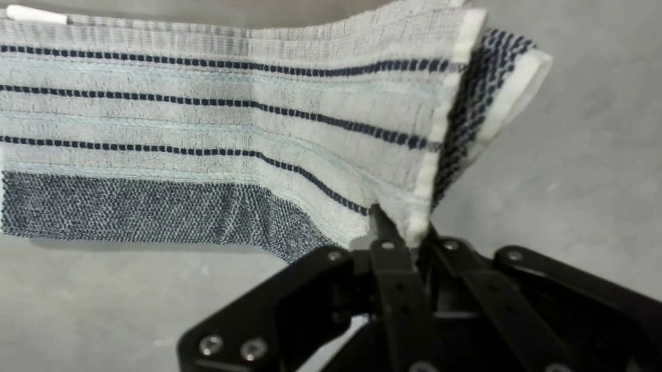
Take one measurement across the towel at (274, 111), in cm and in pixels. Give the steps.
Physical span ≈ 17.8 cm
Edge pixels: (272, 29), (279, 257)
Span in the image = sqrt((279 - 272)^2 + (257 - 29)^2) = 228 px
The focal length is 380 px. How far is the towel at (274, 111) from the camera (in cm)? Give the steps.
Depth = focal length * physical span / span in the image = 380 * 17.8 / 228 = 29.7 cm
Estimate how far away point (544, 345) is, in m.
0.08
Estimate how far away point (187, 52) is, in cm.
27.8
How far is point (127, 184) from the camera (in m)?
0.30
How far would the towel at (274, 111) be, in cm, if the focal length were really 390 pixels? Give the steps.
Depth = focal length * physical span / span in the image = 390 * 17.8 / 228 = 30.4 cm
